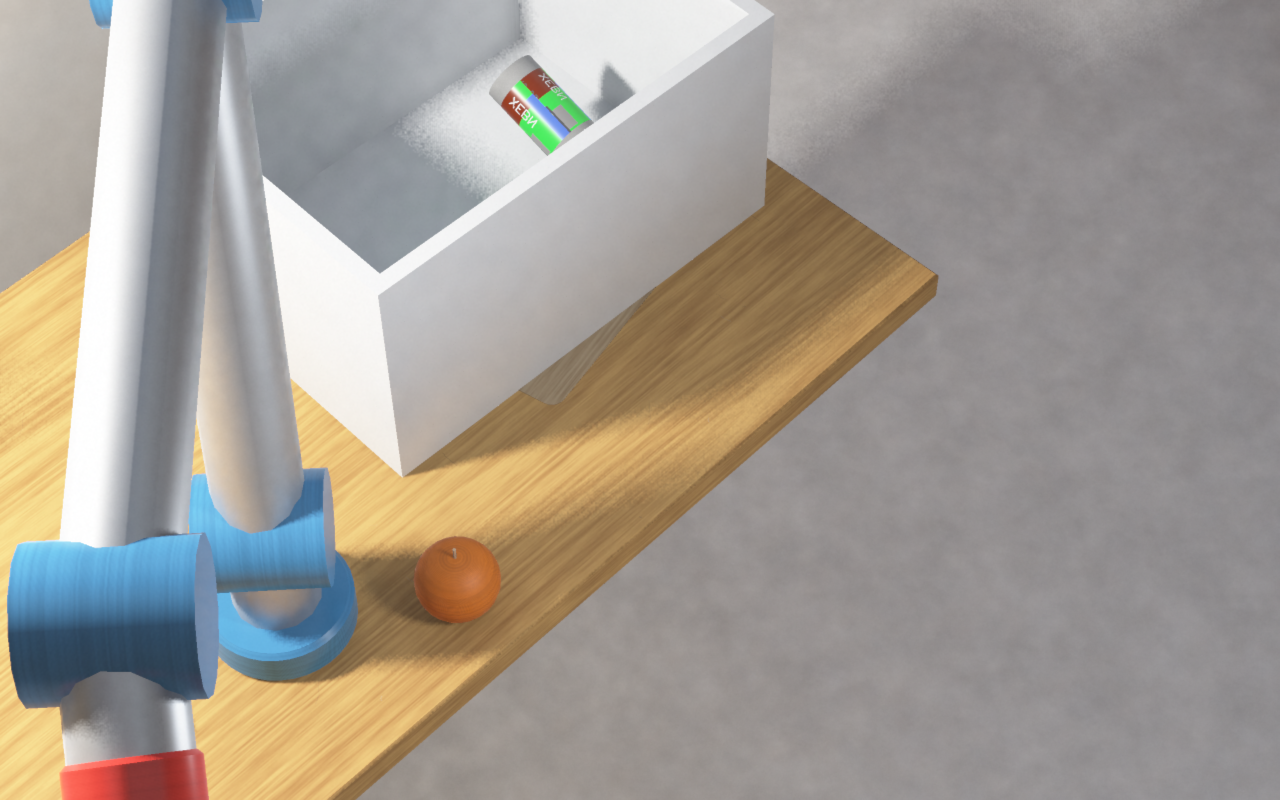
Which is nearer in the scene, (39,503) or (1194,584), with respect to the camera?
(39,503)

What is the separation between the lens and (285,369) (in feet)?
5.469

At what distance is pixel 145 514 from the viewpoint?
4.193 feet

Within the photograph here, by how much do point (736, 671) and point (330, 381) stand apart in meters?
0.818

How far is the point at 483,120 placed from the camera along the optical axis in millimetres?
2158

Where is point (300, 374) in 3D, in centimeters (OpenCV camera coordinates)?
(-26.6, -2.0, 197.1)

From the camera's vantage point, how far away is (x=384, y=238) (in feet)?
6.816

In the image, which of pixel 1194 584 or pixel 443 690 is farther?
pixel 1194 584

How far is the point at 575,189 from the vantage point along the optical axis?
1867 mm

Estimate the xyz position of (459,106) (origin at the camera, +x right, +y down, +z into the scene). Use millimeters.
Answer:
(-156, -253, 2168)

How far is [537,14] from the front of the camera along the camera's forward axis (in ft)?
7.126

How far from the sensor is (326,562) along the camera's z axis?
1733mm

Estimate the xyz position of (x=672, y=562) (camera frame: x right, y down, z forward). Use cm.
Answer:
(3.5, 17.4, 269.5)

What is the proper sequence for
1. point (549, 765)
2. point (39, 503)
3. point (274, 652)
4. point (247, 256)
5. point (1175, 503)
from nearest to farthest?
point (247, 256)
point (274, 652)
point (39, 503)
point (549, 765)
point (1175, 503)

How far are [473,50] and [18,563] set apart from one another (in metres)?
1.015

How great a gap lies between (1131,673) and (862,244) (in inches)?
29.53

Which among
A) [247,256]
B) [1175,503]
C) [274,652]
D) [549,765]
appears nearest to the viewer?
[247,256]

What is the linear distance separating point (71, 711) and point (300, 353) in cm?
71.6

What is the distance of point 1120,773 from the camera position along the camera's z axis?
2.539 metres

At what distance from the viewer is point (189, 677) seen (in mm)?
1252

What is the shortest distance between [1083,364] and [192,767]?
177.0cm

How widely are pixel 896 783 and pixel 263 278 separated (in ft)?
3.780

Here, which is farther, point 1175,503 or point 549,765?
point 1175,503
